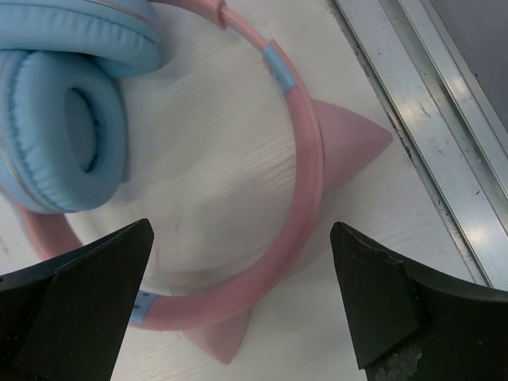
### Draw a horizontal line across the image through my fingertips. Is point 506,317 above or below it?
below

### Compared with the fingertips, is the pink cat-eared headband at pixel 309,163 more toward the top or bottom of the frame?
top

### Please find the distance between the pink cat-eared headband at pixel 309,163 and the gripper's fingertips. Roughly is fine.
5 centimetres

